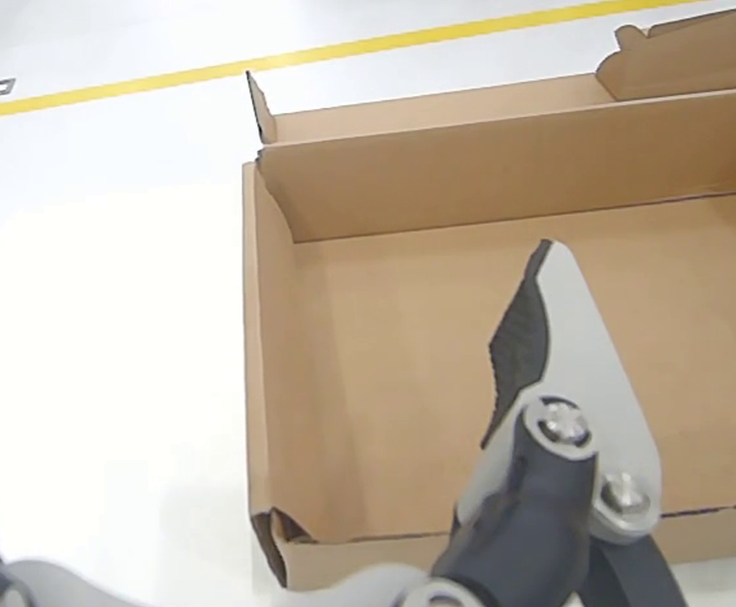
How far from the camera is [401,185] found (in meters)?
0.388

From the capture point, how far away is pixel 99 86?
6.625 ft

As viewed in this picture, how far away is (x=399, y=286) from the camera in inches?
14.68

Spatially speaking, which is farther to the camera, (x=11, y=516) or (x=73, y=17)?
(x=73, y=17)

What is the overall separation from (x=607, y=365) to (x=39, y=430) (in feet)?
0.979

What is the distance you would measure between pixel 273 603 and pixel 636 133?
0.320m

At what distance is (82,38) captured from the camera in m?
2.264

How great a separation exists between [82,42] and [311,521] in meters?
2.554

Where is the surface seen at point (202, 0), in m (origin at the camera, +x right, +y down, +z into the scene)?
(-0.667, -1.274, 2.418)

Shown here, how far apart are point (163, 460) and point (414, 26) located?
7.183ft

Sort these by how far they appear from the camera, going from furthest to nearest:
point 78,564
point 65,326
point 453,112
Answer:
point 453,112
point 65,326
point 78,564

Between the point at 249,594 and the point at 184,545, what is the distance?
3.6 cm

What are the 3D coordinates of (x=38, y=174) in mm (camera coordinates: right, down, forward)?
(-978, -376, 1691)

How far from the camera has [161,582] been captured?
0.893ft

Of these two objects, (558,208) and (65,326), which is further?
(558,208)

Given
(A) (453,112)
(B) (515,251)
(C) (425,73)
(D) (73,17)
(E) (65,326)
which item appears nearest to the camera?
(E) (65,326)

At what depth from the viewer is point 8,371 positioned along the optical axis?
1.093ft

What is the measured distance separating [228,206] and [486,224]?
17.2 cm

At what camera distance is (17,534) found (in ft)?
0.909

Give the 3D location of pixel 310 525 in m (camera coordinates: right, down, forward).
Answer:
(-0.022, 0.083, 0.248)

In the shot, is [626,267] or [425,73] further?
[425,73]

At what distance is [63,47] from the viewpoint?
2227 millimetres

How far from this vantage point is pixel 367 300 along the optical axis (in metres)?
0.366
